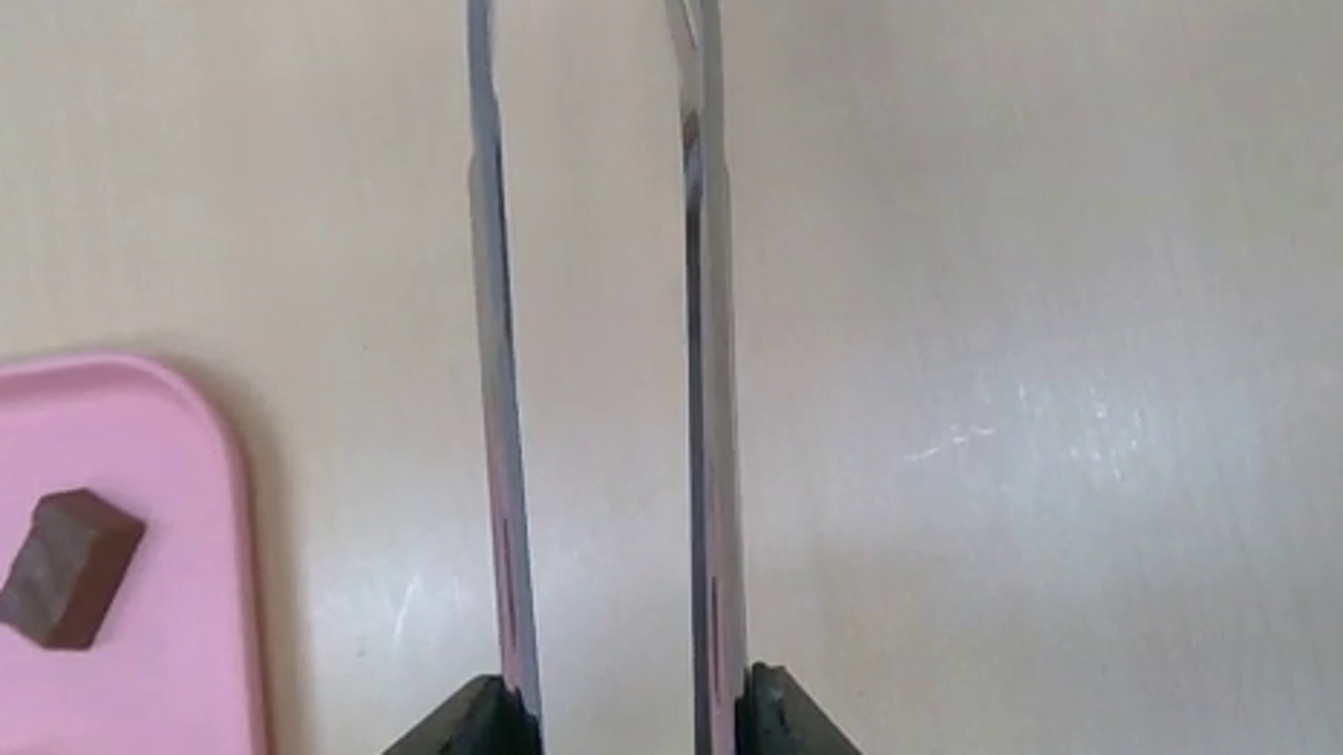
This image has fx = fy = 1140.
How long is the dark chocolate seen at (73,557), as best you can tell (cm)?

3.7 centimetres

camera to the dark chocolate seen at (73,557) distance pls
(in cm)

26.5 centimetres

Give your best guess for how wide the dark chocolate seen at (73,557) is. (in cm)

2.4 centimetres

